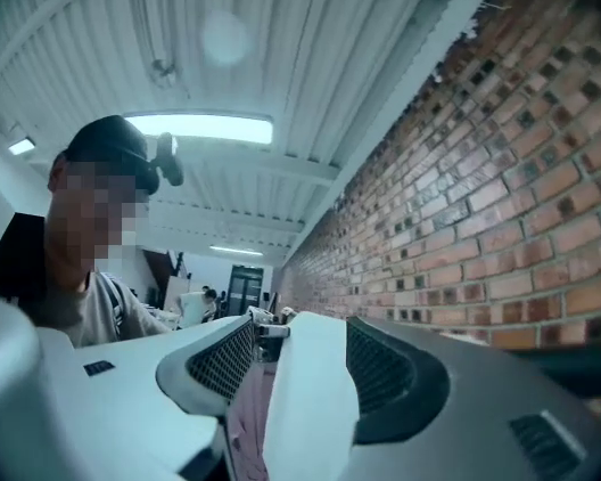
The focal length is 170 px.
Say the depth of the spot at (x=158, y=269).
About 211.1 in.
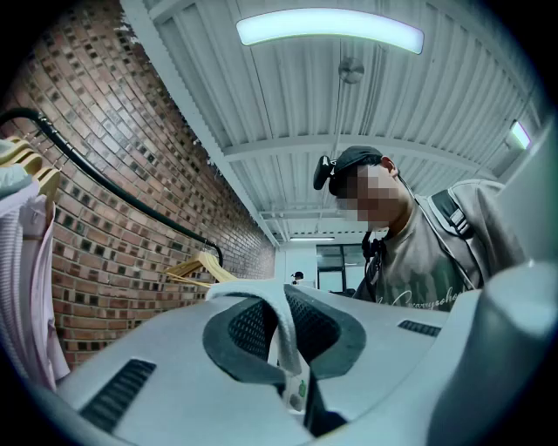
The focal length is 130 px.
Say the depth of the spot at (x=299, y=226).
About 145.3 in.
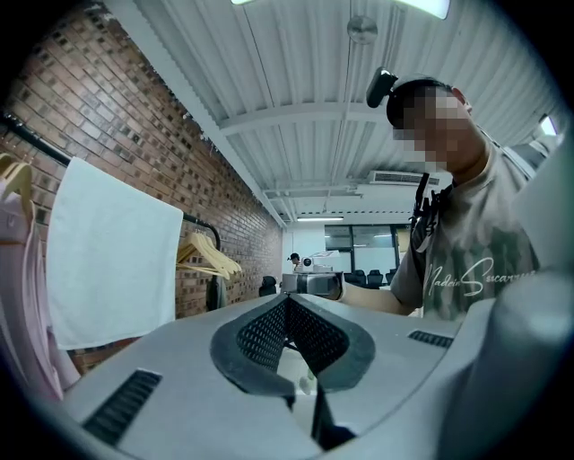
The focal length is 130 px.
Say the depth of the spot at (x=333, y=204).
About 142.5 in.
